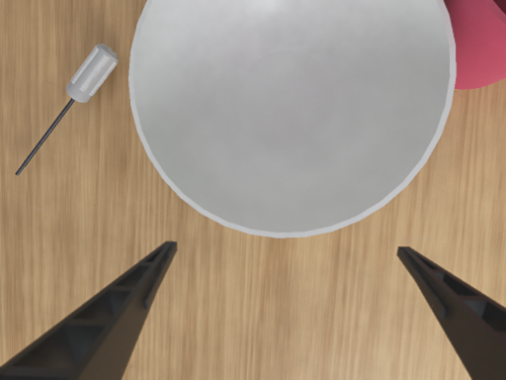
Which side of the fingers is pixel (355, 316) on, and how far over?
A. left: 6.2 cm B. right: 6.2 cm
B
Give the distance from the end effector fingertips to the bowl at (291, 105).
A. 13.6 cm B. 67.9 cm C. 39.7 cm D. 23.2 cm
A
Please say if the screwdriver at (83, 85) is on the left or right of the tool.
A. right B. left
B
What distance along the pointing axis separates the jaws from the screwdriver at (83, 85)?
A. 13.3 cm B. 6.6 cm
A
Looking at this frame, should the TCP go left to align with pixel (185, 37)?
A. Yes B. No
A
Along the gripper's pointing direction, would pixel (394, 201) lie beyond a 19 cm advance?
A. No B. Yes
A
